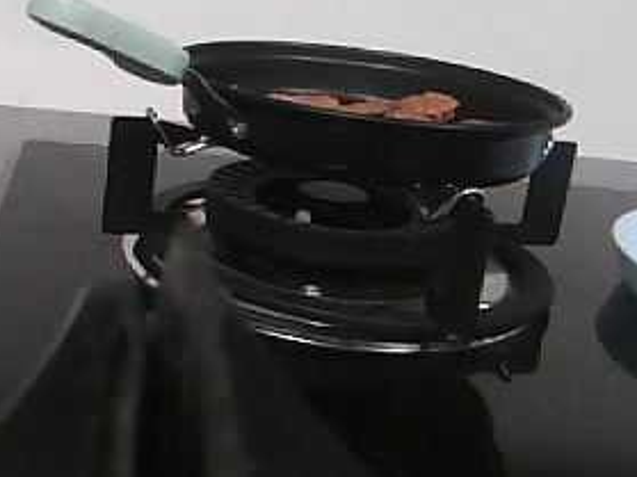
<question>how far away is point column 386, row 446 from point column 359, row 28
[A] 43.4 cm
[B] 98.4 cm
[C] 65.4 cm</question>
<answer>A</answer>
<question>Compute the depth of point column 615, row 60 in camera coordinates.
[A] 78.3 cm
[B] 39.7 cm
[C] 154.4 cm</question>
<answer>A</answer>
<question>Which of these two is further from the camera: point column 386, row 446, point column 215, row 115?
[A] point column 215, row 115
[B] point column 386, row 446</question>
<answer>A</answer>
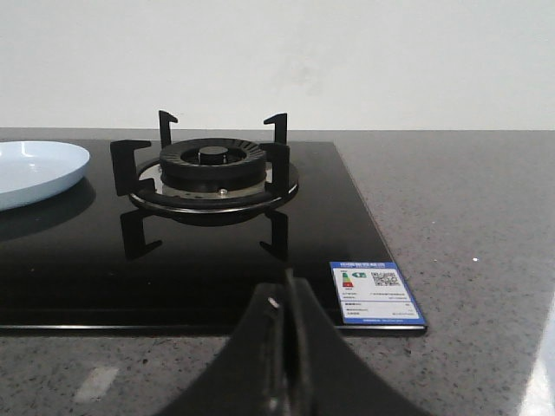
<question>how far away is point column 179, row 189 from the blue energy label at column 377, row 292
[A] 21.8 cm
[B] 12.1 cm</question>
<answer>A</answer>
<question>Compute the depth of the blue energy label at column 377, row 292 in camera coordinates.
[A] 41.4 cm
[B] 26.6 cm
[C] 64.4 cm</question>
<answer>B</answer>
<question>Which of these two is further from the camera: point column 297, row 15, point column 89, row 399?
[A] point column 297, row 15
[B] point column 89, row 399</question>
<answer>A</answer>
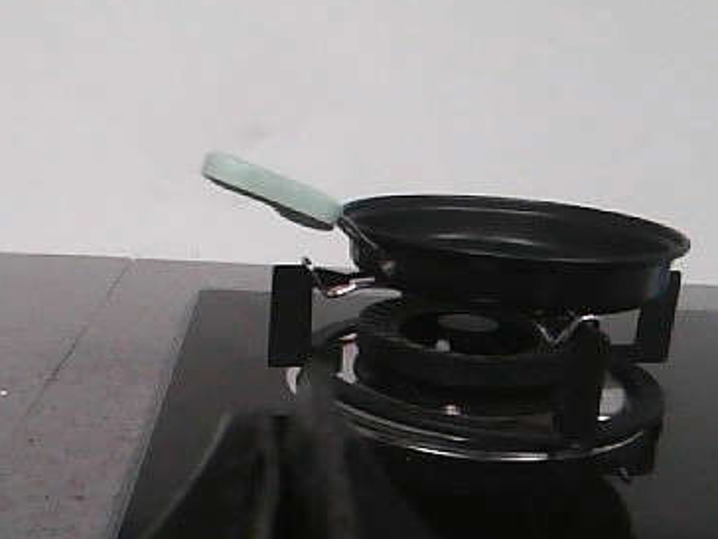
<question>how far away is point column 111, row 279 from point column 616, row 281
[A] 38.9 cm
[B] 79.6 cm</question>
<answer>A</answer>
<question>Compute the depth of point column 111, row 279 in camera coordinates.
[A] 43.7 cm
[B] 28.2 cm
[C] 18.2 cm
[D] 67.7 cm</question>
<answer>D</answer>
<question>Which of these two is further from the camera: point column 616, row 281, point column 419, row 153?
[A] point column 616, row 281
[B] point column 419, row 153</question>
<answer>B</answer>
